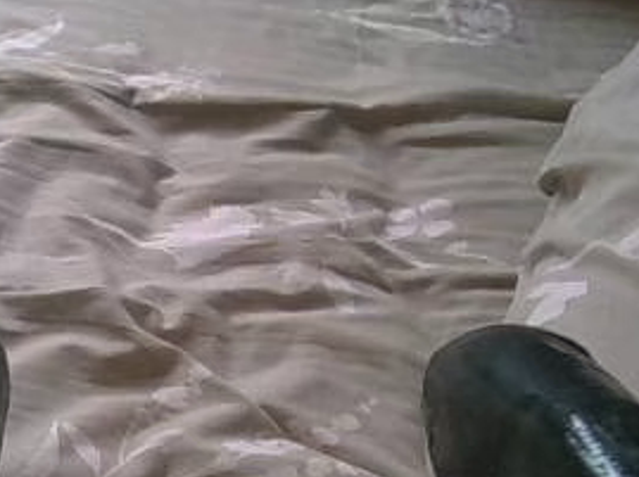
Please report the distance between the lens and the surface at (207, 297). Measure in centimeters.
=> approximately 51.7 centimeters
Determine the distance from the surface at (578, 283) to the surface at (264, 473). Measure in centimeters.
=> approximately 16.3 centimeters
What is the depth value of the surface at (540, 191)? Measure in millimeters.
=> approximately 652 millimeters
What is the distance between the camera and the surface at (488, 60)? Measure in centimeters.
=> approximately 76.2 centimeters
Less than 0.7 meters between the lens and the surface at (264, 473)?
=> yes
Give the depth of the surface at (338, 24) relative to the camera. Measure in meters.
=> approximately 0.768 meters
